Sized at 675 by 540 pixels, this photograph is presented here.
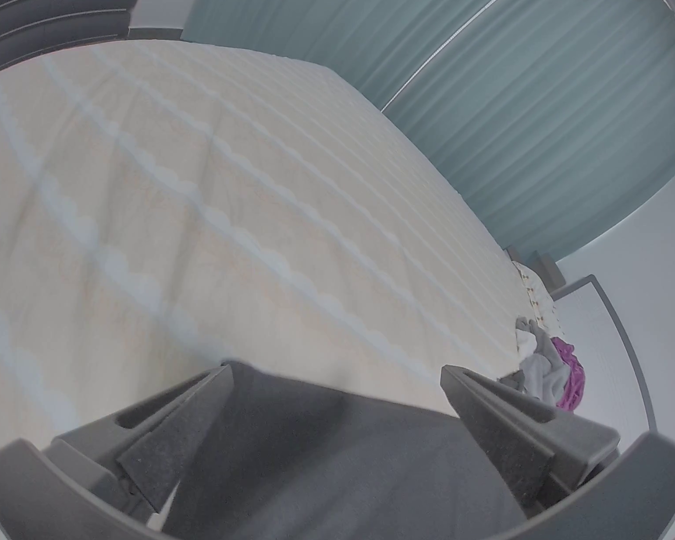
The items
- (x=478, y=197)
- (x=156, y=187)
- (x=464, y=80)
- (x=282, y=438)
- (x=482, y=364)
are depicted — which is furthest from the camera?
(x=478, y=197)

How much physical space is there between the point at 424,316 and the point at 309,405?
190mm

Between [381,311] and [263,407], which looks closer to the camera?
[263,407]

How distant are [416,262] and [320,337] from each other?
0.698ft

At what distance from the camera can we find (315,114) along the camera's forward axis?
1.301 ft

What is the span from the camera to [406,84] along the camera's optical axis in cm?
100.1

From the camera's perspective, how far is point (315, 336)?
0.165 metres

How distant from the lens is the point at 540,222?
126.9cm

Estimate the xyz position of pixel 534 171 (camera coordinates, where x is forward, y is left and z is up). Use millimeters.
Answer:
(1066, -1237, 604)

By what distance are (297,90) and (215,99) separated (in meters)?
0.274

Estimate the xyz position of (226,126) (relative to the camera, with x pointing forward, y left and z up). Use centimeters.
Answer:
(21.6, 12.7, 16.3)

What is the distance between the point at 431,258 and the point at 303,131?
299mm

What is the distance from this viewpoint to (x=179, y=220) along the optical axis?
13.9 centimetres

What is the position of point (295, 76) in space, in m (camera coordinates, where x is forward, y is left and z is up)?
(0.482, 0.113, 0.517)

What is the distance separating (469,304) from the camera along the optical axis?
38.5 centimetres

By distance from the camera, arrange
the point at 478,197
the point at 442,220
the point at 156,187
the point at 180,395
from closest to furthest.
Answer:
the point at 180,395 < the point at 156,187 < the point at 442,220 < the point at 478,197

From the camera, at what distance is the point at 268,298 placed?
0.156 metres

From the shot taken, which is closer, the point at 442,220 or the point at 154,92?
the point at 154,92

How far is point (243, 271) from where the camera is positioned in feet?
0.507

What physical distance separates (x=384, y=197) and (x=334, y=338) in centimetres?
27.7

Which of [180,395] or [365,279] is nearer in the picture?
[180,395]

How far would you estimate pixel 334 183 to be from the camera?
0.958 ft

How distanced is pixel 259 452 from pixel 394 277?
0.724ft
